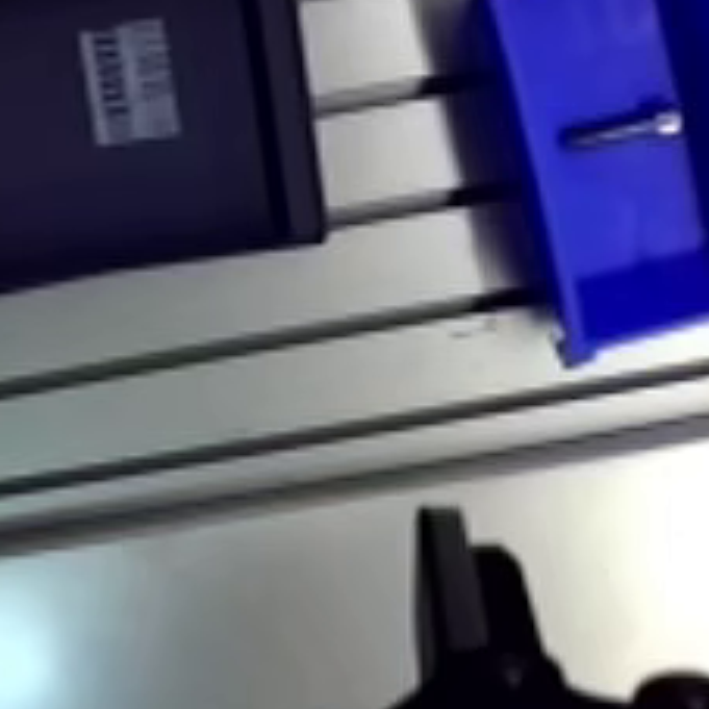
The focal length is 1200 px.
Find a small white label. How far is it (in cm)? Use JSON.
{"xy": [132, 98], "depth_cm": 48.8}
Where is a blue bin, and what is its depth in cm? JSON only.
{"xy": [626, 32], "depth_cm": 48.2}
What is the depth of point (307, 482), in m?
0.57
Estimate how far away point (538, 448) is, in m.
0.56
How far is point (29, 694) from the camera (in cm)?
60.3
